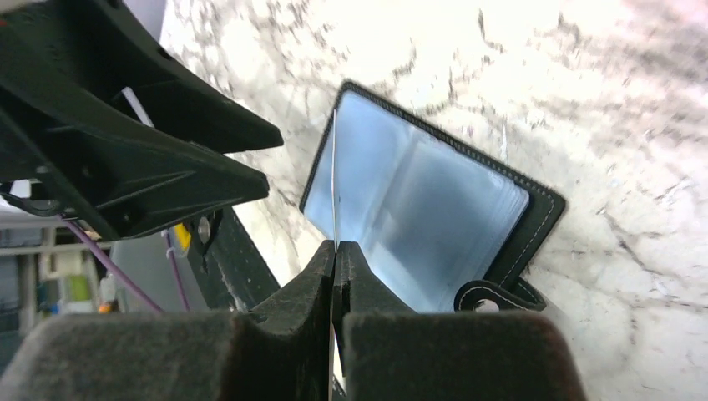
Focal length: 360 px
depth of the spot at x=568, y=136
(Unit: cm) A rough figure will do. That's 15 centimetres.
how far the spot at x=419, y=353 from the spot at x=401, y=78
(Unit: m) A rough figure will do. It's about 0.21 metres.
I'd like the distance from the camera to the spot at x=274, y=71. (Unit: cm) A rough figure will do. Estimated at 32 centimetres.
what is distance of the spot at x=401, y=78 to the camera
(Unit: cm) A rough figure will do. About 22 centimetres.
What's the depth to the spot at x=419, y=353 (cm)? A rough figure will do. Estimated at 3 centimetres.
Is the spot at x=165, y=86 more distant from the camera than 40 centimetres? No
